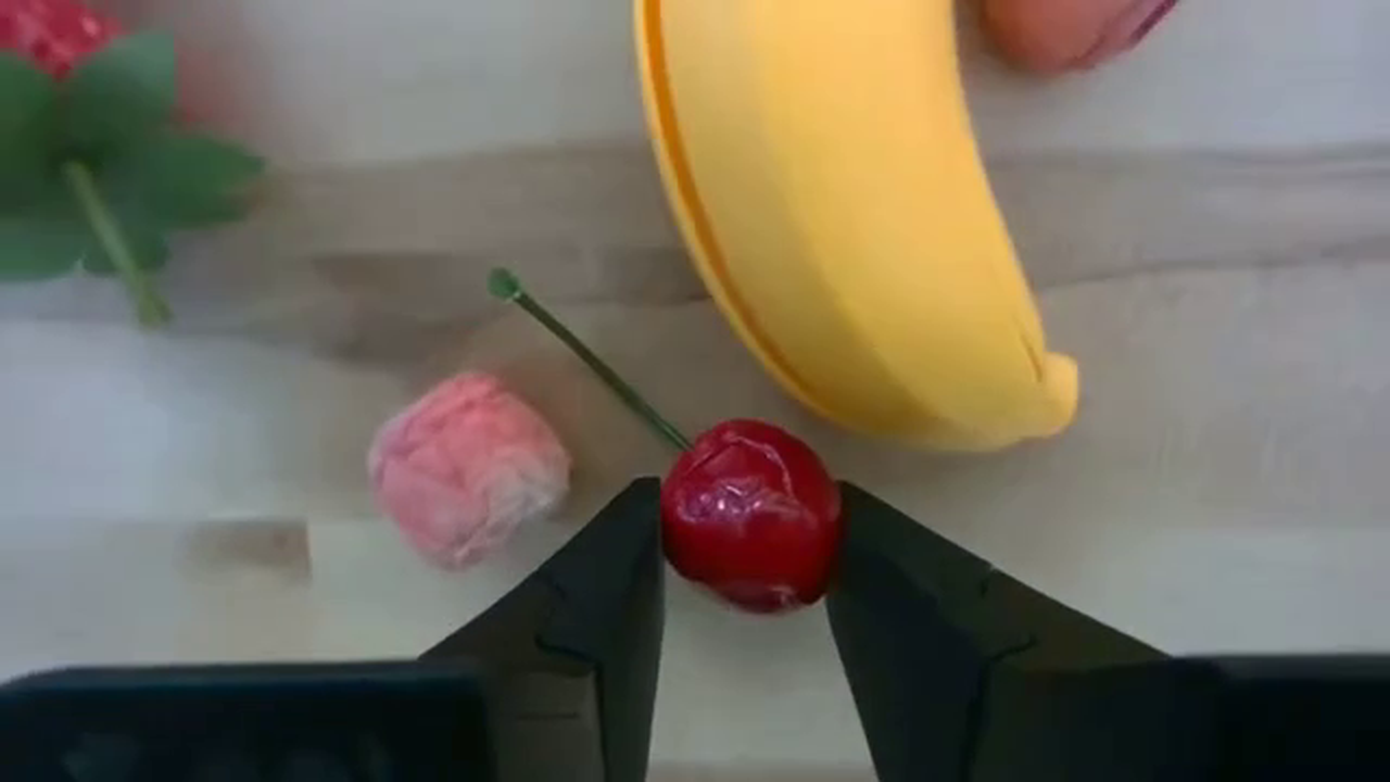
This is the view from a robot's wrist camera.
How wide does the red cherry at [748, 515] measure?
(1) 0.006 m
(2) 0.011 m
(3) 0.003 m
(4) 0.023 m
(4) 0.023 m
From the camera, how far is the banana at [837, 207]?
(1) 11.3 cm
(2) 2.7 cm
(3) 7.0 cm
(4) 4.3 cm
(3) 7.0 cm
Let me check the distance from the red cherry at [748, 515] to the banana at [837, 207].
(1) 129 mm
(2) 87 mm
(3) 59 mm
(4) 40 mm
(4) 40 mm
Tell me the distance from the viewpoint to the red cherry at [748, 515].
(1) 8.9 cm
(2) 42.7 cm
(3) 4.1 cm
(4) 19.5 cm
(1) 8.9 cm
